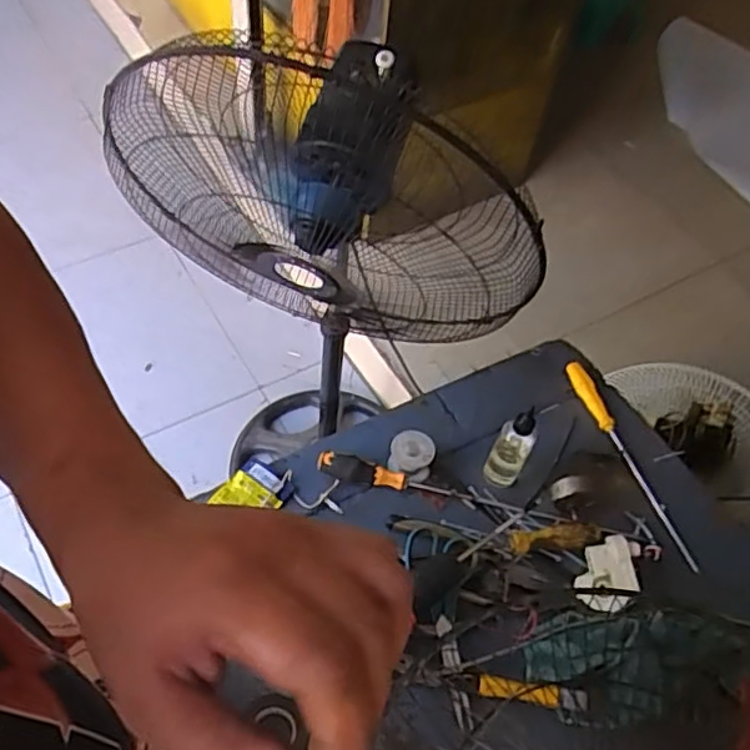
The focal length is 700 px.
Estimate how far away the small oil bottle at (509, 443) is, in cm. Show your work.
Opposite edges: (533, 407), (493, 486)
Actual size across the line of sight ≈ 10.2 cm
Apparent size = √((533 − 493)² + (486 − 407)²) = 89 px
Distance = focal length × actual size / apparent size = 700 × 10.2 / 89 = 80.2 cm
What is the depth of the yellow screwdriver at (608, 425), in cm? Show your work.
Opposite edges: (565, 366), (699, 568)
Actual size across the line of sight ≈ 30.0 cm
Apparent size = √((699 − 565)² + (568 − 366)²) = 242 px
Distance = focal length × actual size / apparent size = 700 × 30.0 / 242 = 86.8 cm
